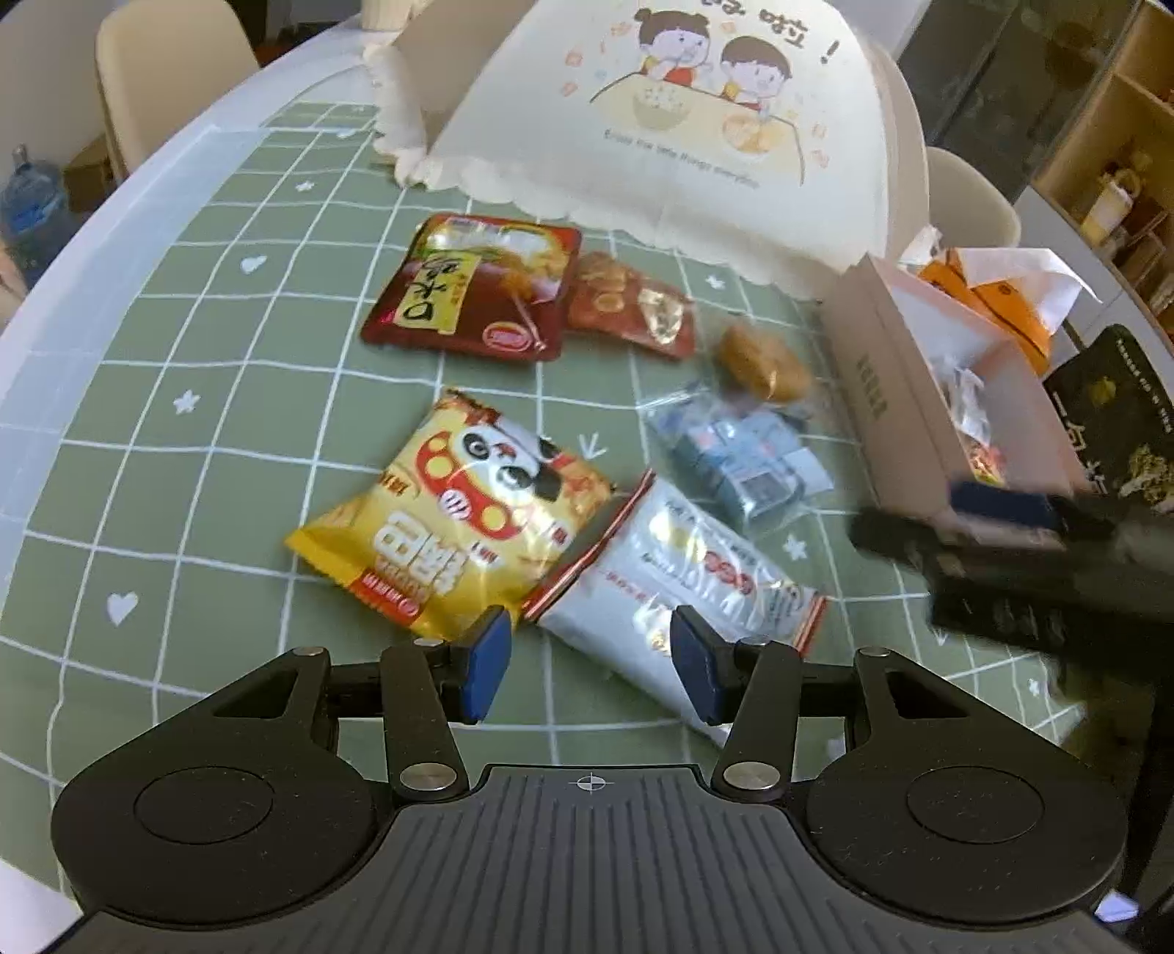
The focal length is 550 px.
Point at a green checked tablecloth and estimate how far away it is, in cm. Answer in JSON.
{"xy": [184, 441], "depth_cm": 19.0}
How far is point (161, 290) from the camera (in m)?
0.225
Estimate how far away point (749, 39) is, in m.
0.303
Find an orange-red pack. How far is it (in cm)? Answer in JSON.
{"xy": [632, 305], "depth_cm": 29.0}
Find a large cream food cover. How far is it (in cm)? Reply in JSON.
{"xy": [661, 118], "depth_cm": 33.1}
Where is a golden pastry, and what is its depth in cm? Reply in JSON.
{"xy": [764, 364], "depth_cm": 28.0}
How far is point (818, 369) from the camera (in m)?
0.340
